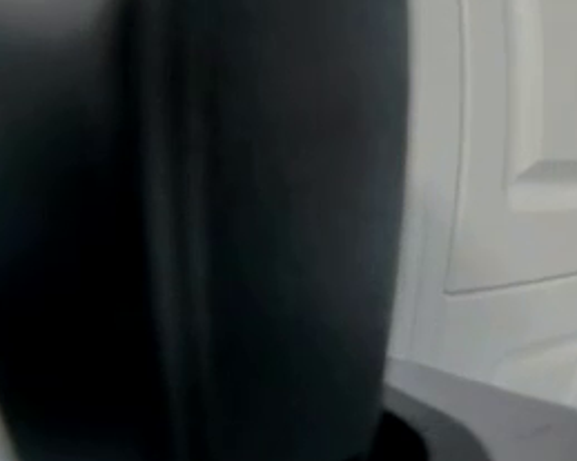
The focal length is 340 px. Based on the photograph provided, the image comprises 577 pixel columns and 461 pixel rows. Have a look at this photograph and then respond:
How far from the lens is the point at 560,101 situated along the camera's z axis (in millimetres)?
154

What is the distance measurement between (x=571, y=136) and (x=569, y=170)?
0.77 inches

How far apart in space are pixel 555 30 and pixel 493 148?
82 mm

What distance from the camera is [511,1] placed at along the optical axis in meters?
0.13

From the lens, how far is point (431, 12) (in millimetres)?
132

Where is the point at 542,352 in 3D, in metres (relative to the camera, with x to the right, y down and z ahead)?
(0.180, 0.092, 0.210)

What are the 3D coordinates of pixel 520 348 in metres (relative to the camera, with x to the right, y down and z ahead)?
(0.155, 0.083, 0.204)

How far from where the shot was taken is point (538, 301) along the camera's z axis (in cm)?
19.3

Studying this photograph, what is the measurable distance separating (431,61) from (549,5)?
9.0 centimetres

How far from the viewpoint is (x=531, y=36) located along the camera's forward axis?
0.461 feet

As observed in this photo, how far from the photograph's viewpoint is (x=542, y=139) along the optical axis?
0.16 metres

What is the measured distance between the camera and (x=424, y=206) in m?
0.16

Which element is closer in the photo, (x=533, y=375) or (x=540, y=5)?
(x=540, y=5)

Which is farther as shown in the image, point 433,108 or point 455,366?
point 455,366

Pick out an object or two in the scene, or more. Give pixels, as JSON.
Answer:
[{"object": "keyboard", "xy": [194, 161]}]

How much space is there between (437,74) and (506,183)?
2.79 inches

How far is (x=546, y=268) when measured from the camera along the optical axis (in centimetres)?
18.6
